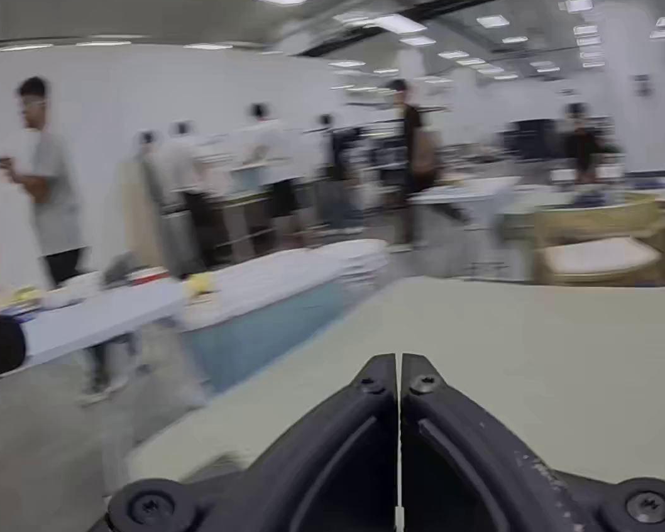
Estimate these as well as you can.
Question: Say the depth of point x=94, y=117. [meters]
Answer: ~3.747 meters

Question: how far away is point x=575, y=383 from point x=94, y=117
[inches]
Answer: ~205.2 inches

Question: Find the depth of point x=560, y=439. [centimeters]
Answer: ~49.5 centimeters

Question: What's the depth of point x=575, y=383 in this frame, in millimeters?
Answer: ~599 millimeters

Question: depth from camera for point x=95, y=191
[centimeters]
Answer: ~381.3 centimeters

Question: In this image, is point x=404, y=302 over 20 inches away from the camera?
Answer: Yes

